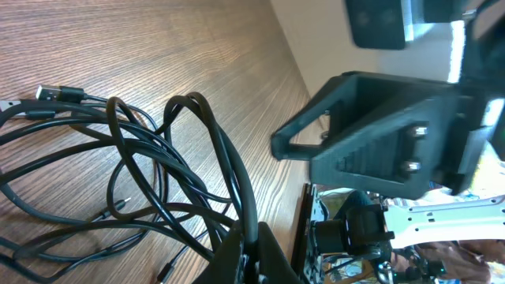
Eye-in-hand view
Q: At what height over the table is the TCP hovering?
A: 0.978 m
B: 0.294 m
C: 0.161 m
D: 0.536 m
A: C
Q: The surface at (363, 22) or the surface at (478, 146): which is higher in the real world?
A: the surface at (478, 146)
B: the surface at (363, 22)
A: A
